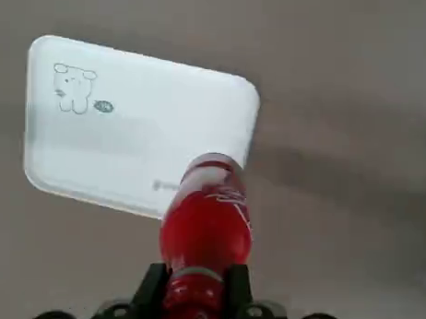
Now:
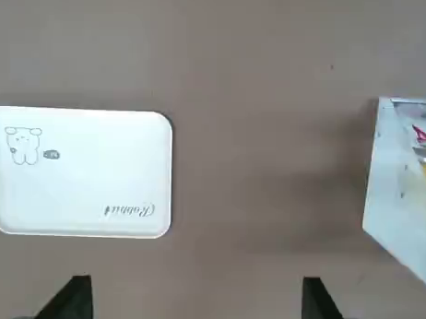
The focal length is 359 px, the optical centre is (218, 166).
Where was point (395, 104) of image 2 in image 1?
out of view
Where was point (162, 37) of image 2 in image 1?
out of view
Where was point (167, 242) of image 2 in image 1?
hidden
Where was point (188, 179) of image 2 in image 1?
[262, 169]
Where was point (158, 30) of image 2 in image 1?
out of view
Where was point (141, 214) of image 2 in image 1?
hidden
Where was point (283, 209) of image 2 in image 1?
[371, 230]
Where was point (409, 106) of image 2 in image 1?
out of view
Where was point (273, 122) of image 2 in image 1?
[389, 120]
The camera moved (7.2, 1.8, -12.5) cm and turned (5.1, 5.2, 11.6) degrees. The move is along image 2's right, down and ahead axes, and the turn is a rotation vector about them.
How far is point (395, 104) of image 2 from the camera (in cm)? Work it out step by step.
Match in image 1: out of view, so can't triangulate
Depth ≈ 58.8 cm
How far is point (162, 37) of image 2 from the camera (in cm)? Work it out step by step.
Match in image 1: out of view, so can't triangulate
Depth ≈ 56.6 cm
